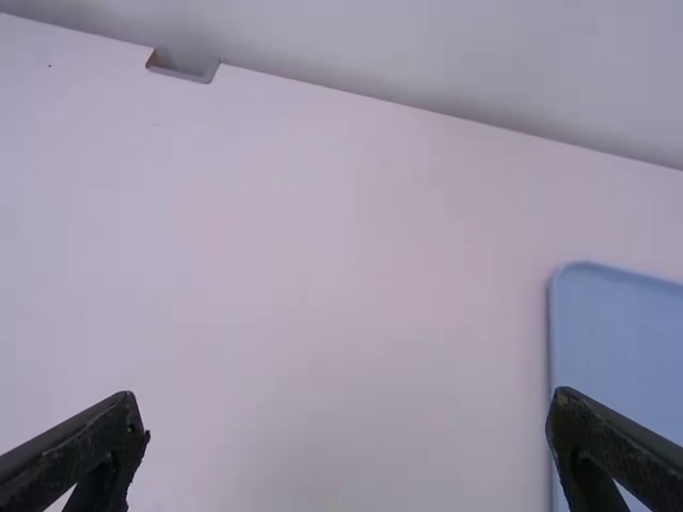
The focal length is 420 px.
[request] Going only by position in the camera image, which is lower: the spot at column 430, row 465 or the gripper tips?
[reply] the spot at column 430, row 465
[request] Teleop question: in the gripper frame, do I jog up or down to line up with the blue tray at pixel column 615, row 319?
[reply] down
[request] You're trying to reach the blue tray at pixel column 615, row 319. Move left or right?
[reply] right
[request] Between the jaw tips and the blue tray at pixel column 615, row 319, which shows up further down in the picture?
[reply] the jaw tips
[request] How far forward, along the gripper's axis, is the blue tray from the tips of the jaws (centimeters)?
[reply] 20.9
